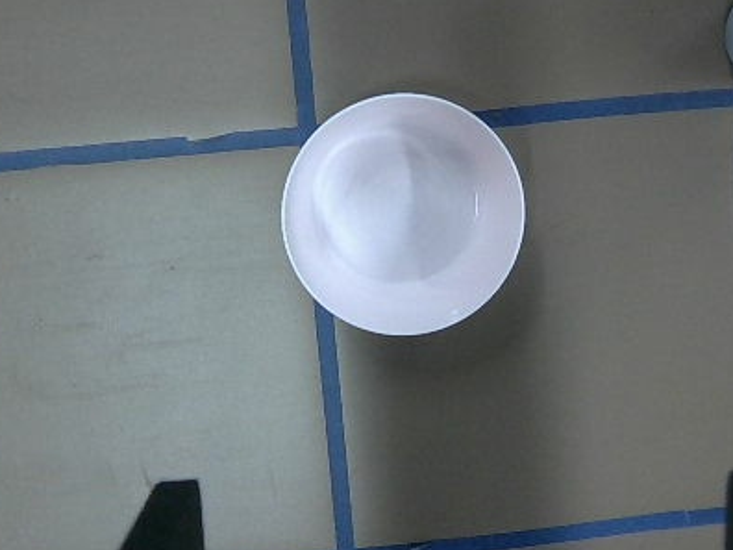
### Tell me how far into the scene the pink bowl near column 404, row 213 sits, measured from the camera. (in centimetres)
Roughly 46.3 cm

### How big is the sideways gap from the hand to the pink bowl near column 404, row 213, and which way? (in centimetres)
0.8 cm to the left

